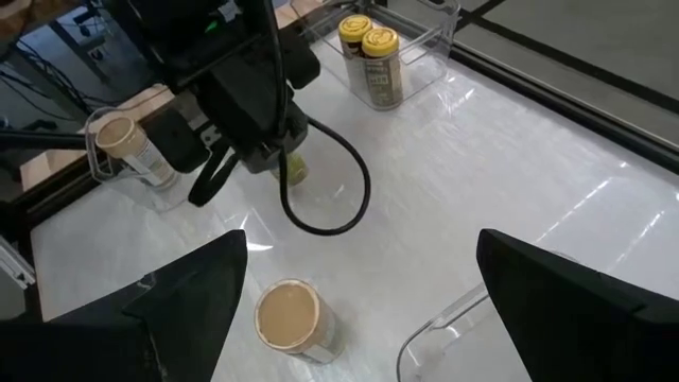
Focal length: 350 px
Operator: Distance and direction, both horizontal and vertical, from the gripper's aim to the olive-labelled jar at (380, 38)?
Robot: Right: 45 mm, then up: 85 mm
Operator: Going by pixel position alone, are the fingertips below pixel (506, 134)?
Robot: Yes
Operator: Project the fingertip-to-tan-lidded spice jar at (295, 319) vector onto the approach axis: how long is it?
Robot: 137 mm
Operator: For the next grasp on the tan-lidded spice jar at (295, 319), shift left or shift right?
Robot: Left
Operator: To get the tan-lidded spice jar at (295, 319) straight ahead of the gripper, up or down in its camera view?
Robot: Down
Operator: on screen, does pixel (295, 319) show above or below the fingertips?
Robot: Below
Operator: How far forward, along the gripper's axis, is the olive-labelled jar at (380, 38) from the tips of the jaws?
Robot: 408 mm
